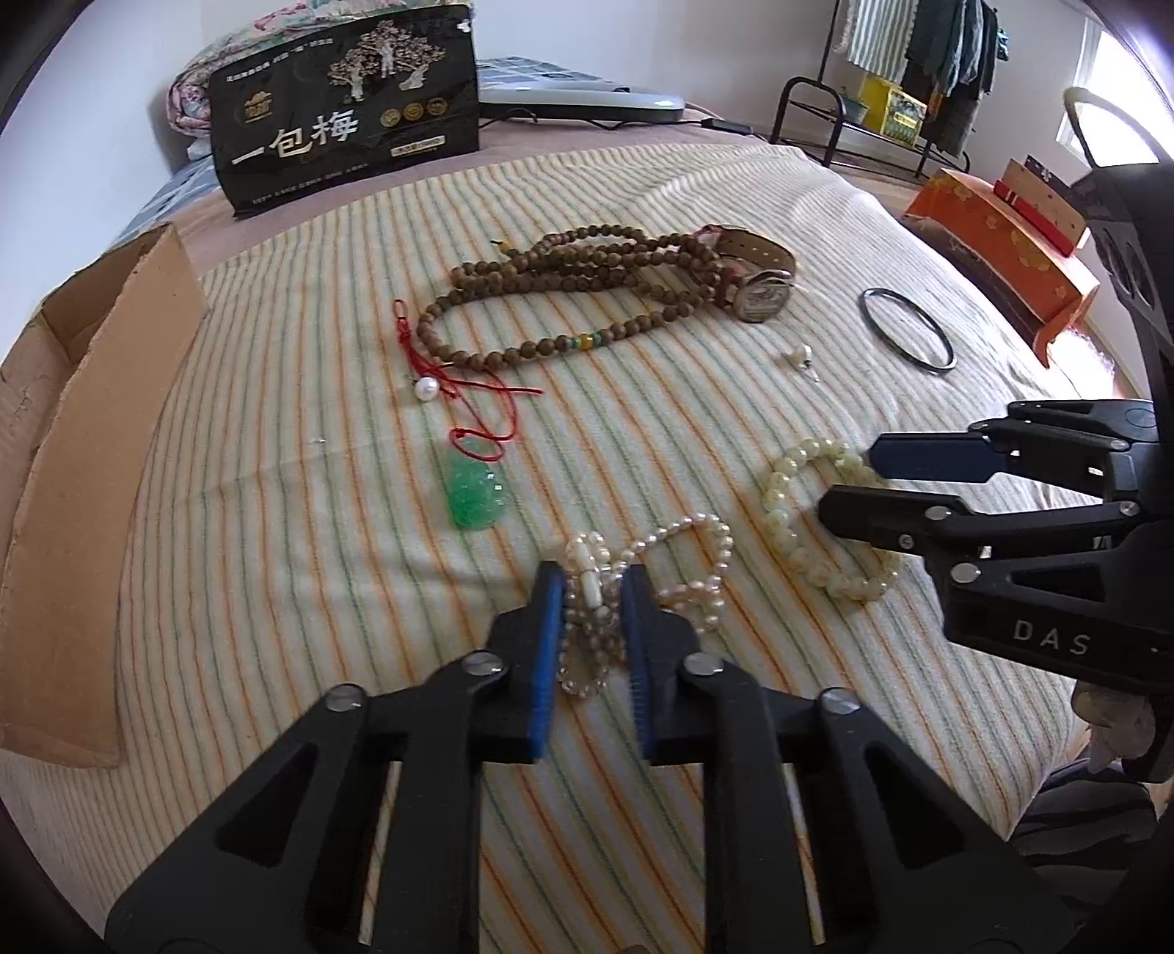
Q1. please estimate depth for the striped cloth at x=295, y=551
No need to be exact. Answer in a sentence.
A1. I'd say 119 mm.

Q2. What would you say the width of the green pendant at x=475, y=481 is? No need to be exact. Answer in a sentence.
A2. I'd put it at 18 mm.

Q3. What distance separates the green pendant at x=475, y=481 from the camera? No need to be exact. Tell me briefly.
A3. Roughly 137 mm from the viewpoint.

